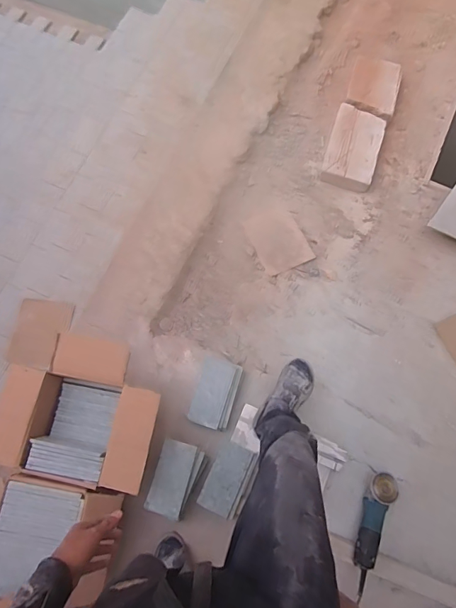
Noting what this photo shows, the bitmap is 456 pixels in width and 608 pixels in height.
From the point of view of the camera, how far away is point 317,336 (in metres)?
1.545

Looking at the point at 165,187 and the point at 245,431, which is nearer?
the point at 245,431

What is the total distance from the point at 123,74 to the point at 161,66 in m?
0.313

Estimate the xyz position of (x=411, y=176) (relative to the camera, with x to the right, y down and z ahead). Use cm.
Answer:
(76.9, -53.2, 173.6)

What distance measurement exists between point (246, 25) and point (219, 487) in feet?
6.553

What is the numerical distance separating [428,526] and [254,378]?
71.9 centimetres

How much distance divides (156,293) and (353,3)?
1695 millimetres

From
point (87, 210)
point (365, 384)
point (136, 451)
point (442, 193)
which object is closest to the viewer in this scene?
point (136, 451)

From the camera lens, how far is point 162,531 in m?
1.241

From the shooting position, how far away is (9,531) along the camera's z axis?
108.2cm

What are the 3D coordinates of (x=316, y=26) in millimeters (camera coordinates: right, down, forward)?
(394, -1238, 1852)

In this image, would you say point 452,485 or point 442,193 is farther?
point 442,193

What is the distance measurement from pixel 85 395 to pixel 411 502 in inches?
43.46

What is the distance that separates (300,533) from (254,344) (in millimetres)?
940

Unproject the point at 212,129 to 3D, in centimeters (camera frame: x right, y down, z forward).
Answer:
(-6.4, -73.5, 174.7)

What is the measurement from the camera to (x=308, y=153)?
1792 mm

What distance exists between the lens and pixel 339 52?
6.265 feet

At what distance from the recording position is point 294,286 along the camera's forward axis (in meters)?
1.578

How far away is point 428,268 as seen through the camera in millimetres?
1603

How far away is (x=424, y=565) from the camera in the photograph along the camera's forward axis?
128.7cm

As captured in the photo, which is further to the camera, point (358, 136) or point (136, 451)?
point (358, 136)

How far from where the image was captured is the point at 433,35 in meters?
1.966

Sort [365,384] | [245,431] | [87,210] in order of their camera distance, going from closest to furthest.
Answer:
[245,431]
[365,384]
[87,210]
